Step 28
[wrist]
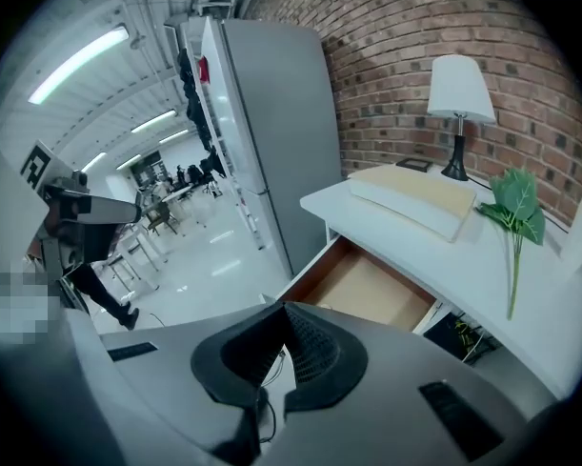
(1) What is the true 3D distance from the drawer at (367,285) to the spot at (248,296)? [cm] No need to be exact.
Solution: It's about 91 cm.
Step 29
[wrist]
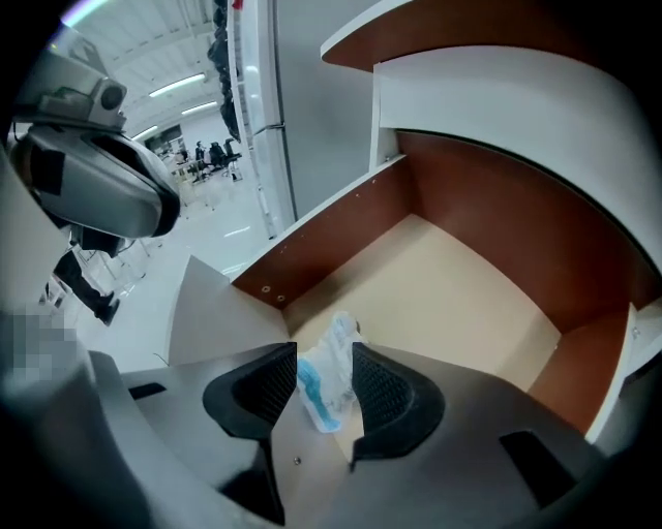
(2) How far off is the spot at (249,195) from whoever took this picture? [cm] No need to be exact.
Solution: The spot at (249,195) sits about 191 cm away.
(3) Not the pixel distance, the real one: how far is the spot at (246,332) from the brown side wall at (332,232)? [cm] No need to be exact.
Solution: I get 16 cm.
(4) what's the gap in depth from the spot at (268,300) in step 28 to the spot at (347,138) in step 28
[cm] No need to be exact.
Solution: Around 38 cm, I think.
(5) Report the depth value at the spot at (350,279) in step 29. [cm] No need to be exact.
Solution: I'd estimate 22 cm.
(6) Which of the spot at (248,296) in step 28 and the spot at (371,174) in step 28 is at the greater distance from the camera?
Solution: The spot at (248,296) in step 28 sits farther back.
